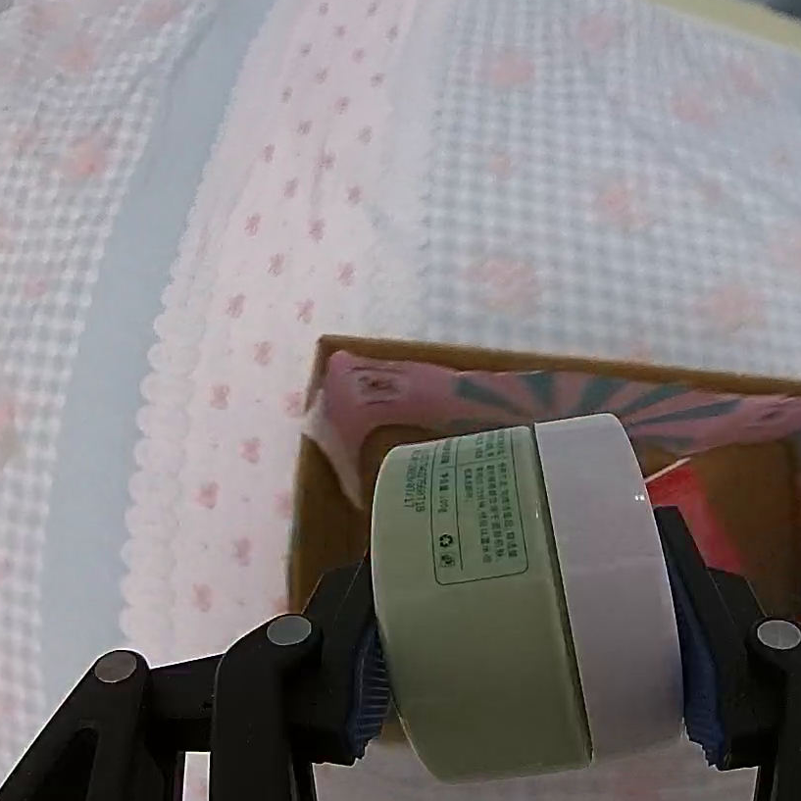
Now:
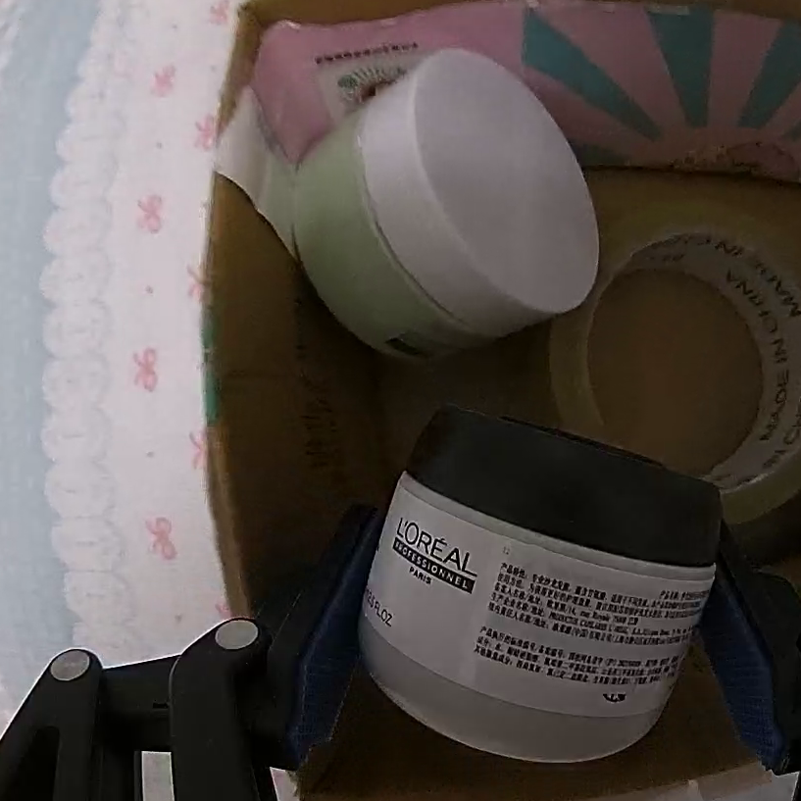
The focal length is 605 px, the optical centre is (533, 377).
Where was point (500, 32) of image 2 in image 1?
[443, 371]
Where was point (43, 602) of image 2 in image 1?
[102, 623]
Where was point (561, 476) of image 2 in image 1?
moved
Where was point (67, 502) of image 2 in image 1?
[137, 563]
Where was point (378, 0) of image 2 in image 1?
[387, 351]
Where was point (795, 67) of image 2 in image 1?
[604, 392]
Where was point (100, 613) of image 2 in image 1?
[147, 637]
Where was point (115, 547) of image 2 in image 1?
[168, 597]
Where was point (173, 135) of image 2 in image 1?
[240, 347]
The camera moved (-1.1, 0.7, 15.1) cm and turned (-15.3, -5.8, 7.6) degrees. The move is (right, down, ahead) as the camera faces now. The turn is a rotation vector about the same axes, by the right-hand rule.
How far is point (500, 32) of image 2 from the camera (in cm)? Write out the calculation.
Match in image 1: (443, 371)
Lens distortion: too large to triangulate
Depth ≈ 12.5 cm
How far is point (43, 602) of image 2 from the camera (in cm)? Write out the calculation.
Match in image 1: (102, 623)
Lens distortion: too large to triangulate
Depth ≈ 16.7 cm
